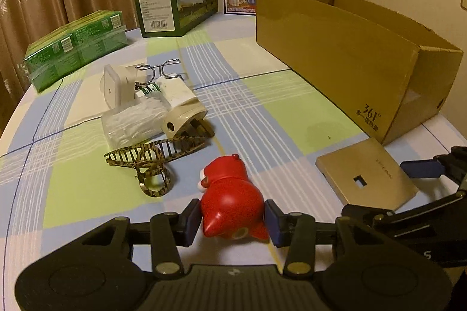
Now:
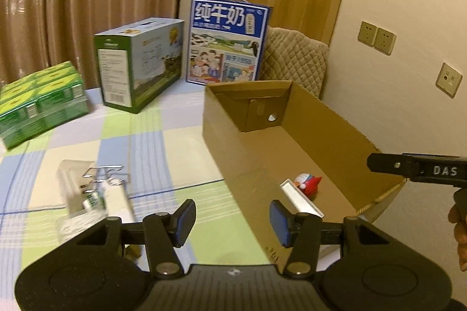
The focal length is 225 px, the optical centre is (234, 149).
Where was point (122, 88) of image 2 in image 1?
[164, 12]
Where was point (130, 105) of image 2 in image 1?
[173, 28]
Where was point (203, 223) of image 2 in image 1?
[283, 100]
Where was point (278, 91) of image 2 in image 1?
out of view
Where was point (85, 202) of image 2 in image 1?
[139, 92]
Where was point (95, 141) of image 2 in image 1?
[140, 59]
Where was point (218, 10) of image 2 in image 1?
out of view
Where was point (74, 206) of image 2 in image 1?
[124, 97]
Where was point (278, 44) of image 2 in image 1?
out of view
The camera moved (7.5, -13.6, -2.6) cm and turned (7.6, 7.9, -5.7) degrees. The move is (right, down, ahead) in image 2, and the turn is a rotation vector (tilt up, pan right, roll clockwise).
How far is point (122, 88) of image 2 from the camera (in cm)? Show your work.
Same point in image 1: (164, 12)
Lens distortion: too large to triangulate
Depth ≈ 48.5 cm
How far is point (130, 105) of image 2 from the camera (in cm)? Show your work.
Same point in image 1: (173, 28)
Lens distortion: too large to triangulate
Depth ≈ 51.2 cm
